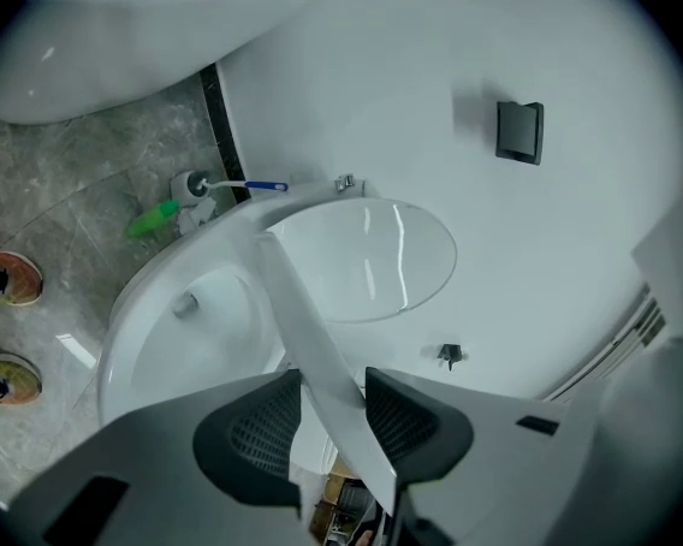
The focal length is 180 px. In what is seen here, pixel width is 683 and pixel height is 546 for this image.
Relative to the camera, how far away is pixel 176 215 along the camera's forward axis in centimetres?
46.8

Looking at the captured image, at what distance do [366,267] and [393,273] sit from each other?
0.243 ft

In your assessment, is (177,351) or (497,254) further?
(497,254)

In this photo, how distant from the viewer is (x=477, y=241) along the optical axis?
2.001 ft

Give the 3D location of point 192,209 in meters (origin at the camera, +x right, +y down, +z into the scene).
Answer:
(-0.538, -0.238, 0.528)

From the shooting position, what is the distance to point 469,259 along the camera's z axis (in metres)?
0.662

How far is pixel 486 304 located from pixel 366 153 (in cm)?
86.5

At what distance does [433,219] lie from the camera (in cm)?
36.8

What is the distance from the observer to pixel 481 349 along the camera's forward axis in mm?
954

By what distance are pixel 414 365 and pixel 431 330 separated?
1.416 ft

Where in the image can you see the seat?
(304,319)

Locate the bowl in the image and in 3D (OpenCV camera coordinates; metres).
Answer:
[183, 332], at (-0.412, 0.153, 0.363)

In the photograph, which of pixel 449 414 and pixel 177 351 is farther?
pixel 177 351

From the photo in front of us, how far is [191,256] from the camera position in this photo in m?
0.216

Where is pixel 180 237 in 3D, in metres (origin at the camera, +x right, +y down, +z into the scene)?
(-0.555, -0.130, 0.495)

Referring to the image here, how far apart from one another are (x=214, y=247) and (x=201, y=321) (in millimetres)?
300

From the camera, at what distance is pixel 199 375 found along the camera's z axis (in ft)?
1.045

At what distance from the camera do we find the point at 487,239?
59.5 cm

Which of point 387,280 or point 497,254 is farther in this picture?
point 497,254
